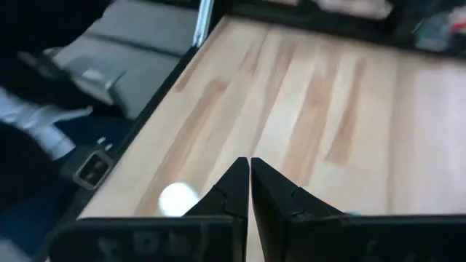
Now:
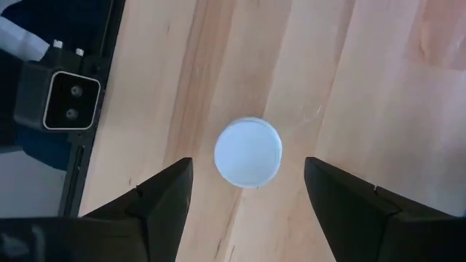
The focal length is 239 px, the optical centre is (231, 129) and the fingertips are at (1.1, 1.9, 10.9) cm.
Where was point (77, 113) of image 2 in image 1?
[93, 175]
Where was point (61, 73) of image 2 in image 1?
[95, 153]
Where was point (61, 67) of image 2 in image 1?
[97, 150]
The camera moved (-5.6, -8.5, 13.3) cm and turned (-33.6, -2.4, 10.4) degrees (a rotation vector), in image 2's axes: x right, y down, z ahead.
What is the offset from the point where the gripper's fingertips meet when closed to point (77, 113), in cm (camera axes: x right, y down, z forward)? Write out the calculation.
Same point in image 1: (93, 175)
Lens distortion: small
Corrected for the turn = (93, 175) rotated by (33.6, 2.4, -10.4) degrees = (99, 55)
Disparity in y = 55 − 113 = -58 px
Pixels from centre = 55 − 129 = -74 px
Depth = (focal length × move down − pixels from centre × move ahead) / disparity = (239 × (-8.5) − (-74) × 13.3) / (-58) = (-2031.5 − (-984.2)) / (-58) = -1047.3 / (-58) = 18.1 cm
Right of the camera = (x − centre x) × depth / focal length = (77 − 231) × 18.1 / 239 = -11.7 cm
Down from the camera = (y − centre y) × depth / focal length = (113 − 129) × 18.1 / 239 = -1.2 cm
Offset = (right, down, depth) − fingertips = (-11.7, -1.2, 18.1) − (1.1, 1.9, 10.9) = (-12.8, -3.1, 7.2) cm
Between the fingers? no
